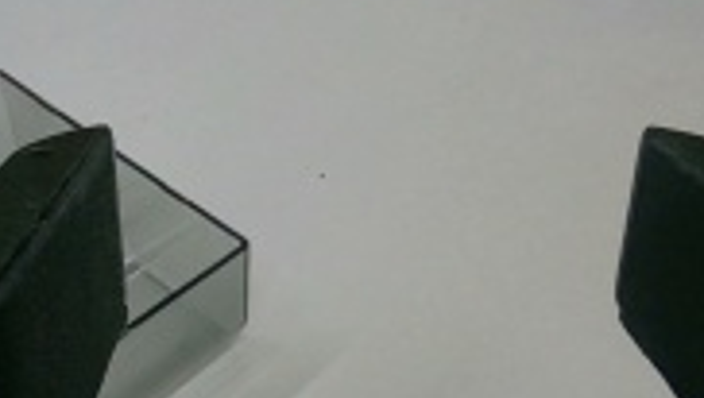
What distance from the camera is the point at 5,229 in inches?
3.16

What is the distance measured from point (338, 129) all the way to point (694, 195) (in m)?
0.260

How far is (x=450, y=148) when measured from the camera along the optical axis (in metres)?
0.343

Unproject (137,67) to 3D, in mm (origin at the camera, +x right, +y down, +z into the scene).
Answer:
(-97, -59, 377)

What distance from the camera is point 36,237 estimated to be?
0.264ft

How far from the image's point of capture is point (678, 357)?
0.324 ft

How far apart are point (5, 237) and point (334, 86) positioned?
300mm

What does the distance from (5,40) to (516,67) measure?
0.238m

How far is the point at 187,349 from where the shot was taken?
231 mm

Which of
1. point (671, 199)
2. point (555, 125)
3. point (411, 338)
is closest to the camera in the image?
point (671, 199)

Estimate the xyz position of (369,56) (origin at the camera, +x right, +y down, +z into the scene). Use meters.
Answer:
(0.008, -0.067, 0.395)

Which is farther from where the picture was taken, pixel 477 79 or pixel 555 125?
pixel 477 79

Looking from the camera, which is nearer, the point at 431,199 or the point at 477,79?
the point at 431,199

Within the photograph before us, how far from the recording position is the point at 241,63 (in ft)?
1.258

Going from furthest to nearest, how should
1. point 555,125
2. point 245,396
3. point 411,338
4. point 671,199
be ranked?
point 555,125 > point 411,338 > point 245,396 > point 671,199

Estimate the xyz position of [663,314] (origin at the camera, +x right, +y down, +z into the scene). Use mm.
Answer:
(37, 14, 102)

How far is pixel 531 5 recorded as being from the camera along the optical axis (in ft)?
1.451

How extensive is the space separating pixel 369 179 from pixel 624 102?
0.129 m

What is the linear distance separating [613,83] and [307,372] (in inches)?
8.54

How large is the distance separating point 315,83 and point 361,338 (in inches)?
5.82

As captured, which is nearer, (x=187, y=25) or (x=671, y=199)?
(x=671, y=199)

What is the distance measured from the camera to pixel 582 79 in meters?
0.390

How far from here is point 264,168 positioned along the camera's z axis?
1.073ft
